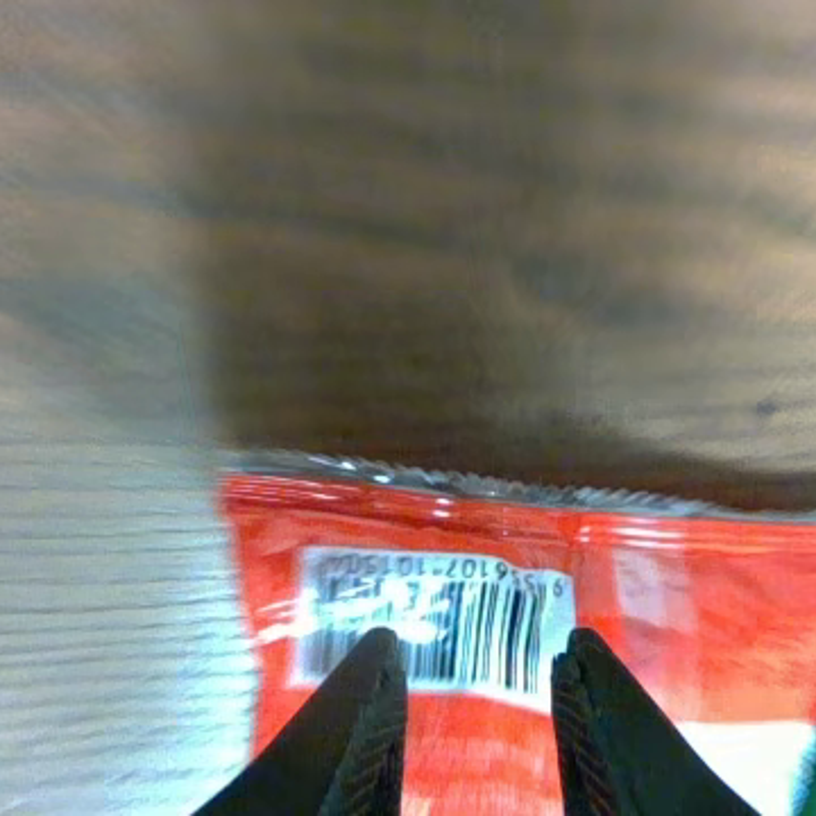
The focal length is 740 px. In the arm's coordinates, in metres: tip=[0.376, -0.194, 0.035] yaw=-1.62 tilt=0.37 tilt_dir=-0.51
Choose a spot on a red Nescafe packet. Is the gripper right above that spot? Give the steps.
Red Nescafe packet: at (479, 563)
Going straight down, the gripper lands at: (448, 618)
Offset right in the picture ≈ 0.006 m
Offset up in the picture ≈ 0.008 m
Picture right, in the arm's axes = (cos(yaw), sin(yaw)) = (cos(-1.62), sin(-1.62)) = (-0.049, -0.999)
Picture up, in the arm's axes = (-sin(yaw), cos(yaw)) = (0.999, -0.049)
Move = offset right × picture right + offset up × picture up = 0.006 × (-0.049, -0.999) + 0.008 × (0.999, -0.049) = (0.008, -0.006) m
New position = tip + move = (0.376, -0.194) + (0.008, -0.006) = (0.384, -0.200) m
Length of the move = √(0.008² + (-0.006)²) = 0.010 m
Lined up (within 0.02 m)? 0.010 < 0.02, so yes
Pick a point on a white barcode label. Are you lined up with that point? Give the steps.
White barcode label: at (479, 615)
Going straight down, the gripper lands at: (448, 618)
Offset right in the picture ≈ 0.005 m
Offset up in the picture ≈ 0.000 m
Picture right, in the arm's axes = (cos(yaw), sin(yaw)) = (cos(-1.62), sin(-1.62)) = (-0.049, -0.999)
Picture up, in the arm's axes = (-sin(yaw), cos(yaw)) = (0.999, -0.049)
Move = offset right × picture right + offset up × picture up = 0.005 × (-0.049, -0.999) + 0.000 × (0.999, -0.049) = (0.000, -0.005) m
New position = tip + move = (0.376, -0.194) + (0.000, -0.005) = (0.376, -0.199) m
Length of the move = √(0.000² + (-0.005)²) = 0.005 m
Lined up (within 0.02 m)? 0.005 < 0.02, so yes
